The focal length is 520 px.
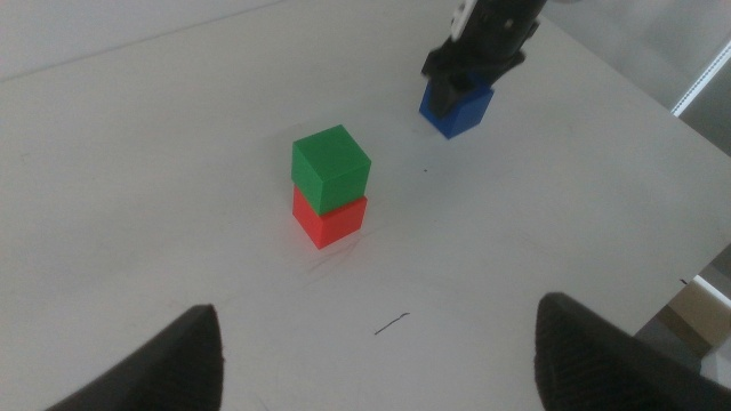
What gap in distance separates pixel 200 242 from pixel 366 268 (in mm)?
165

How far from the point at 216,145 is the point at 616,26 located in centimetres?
70.4

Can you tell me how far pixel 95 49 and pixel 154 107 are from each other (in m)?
0.10

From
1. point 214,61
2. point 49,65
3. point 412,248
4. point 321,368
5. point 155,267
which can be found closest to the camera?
point 321,368

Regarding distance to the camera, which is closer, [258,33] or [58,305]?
[58,305]

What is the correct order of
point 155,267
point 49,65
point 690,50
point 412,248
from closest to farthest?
point 155,267 < point 412,248 < point 49,65 < point 690,50

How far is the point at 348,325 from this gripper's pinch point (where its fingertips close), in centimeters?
36.4

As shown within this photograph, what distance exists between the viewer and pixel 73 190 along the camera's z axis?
530 millimetres

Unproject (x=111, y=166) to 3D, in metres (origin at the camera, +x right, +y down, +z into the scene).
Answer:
(-0.271, -0.042, 0.556)

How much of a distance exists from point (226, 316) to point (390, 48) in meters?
0.46

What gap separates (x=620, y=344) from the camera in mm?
92

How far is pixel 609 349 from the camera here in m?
0.09

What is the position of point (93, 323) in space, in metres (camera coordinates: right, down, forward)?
(-0.234, 0.102, 0.447)

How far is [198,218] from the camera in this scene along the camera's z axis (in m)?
0.53

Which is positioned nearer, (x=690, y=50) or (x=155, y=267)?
(x=155, y=267)

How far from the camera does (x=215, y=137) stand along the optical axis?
603mm

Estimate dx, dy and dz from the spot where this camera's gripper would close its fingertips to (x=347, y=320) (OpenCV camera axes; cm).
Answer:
(-2.0, 7.5, 35.7)

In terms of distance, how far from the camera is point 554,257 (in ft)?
1.78

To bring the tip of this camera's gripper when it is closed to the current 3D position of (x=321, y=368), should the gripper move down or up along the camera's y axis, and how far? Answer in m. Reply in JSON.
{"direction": "down", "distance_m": 0.110}

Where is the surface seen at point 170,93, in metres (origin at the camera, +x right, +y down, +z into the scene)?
(-0.238, -0.138, 0.637)

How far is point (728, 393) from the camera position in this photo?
7.6 cm

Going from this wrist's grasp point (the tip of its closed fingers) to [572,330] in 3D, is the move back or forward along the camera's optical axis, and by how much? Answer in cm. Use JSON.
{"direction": "back", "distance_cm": 1.9}

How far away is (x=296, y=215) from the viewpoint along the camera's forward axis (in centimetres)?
52.7

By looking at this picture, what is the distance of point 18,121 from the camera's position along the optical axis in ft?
1.89

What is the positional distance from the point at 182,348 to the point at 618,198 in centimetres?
60.6

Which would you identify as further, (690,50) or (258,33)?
(690,50)

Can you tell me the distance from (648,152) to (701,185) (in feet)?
0.24
